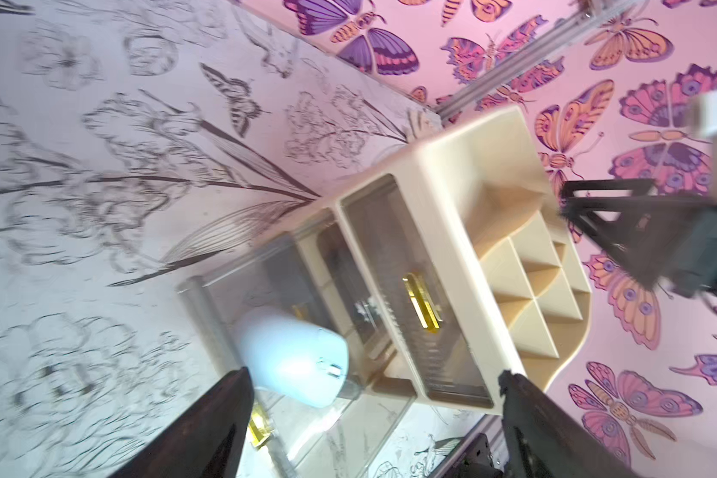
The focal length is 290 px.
Operator: Does the gold handle at (415,285) lie on the left-hand or right-hand side of the gripper?
Robot: Right
Operator: What depth does the camera see the gold handle at (415,285) at in mm?
Robot: 224 mm
